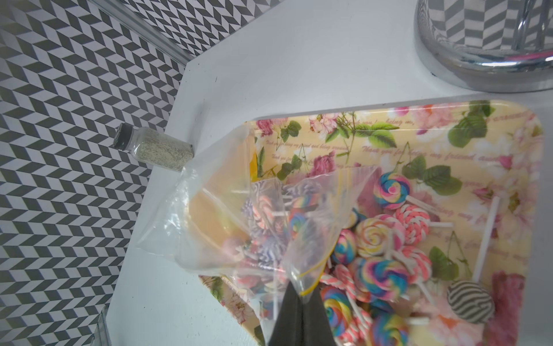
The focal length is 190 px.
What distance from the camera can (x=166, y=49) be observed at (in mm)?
576

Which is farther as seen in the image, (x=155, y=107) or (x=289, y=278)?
(x=155, y=107)

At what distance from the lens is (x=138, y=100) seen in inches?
22.10

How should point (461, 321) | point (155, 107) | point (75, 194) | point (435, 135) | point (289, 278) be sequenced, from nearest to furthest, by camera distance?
point (289, 278) → point (461, 321) → point (435, 135) → point (75, 194) → point (155, 107)

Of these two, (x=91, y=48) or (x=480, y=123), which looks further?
(x=91, y=48)

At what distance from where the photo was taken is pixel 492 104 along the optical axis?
120 mm

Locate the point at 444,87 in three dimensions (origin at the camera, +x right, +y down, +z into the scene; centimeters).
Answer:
(12.5, -6.8, 15.3)

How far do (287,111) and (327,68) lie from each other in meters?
0.067

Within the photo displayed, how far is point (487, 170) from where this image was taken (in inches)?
4.77

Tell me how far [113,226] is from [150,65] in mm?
450

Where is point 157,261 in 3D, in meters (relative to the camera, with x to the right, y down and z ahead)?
(-0.255, 0.150, 0.378)

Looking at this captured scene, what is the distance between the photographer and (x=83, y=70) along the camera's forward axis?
47.9 cm

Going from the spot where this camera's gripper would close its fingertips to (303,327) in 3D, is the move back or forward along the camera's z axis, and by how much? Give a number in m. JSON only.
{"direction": "back", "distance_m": 0.026}

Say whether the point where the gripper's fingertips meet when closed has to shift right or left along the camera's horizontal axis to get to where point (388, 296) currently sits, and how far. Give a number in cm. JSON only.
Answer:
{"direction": "right", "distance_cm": 5.9}

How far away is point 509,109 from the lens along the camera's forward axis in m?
0.114

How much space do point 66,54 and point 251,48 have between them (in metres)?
0.465

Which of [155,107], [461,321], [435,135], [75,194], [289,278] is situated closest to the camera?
[289,278]

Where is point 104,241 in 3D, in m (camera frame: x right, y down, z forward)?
(-0.507, 0.161, 0.534)

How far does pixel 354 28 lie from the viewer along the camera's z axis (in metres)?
0.229

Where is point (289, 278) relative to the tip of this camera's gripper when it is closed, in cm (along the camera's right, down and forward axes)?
(-0.4, -0.9, -0.6)

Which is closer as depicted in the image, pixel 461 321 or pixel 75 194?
pixel 461 321

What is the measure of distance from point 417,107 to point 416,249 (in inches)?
3.80

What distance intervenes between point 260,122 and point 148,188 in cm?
43.2

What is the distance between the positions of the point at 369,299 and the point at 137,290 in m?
0.486

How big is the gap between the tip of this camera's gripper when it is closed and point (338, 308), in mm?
50

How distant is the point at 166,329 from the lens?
300 millimetres

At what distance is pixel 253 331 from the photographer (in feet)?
0.625
